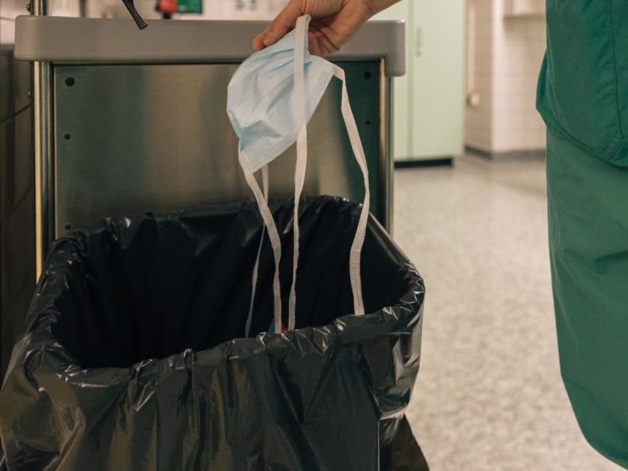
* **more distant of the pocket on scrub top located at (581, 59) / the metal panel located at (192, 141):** The metal panel.
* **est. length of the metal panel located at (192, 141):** 0.44 metres.
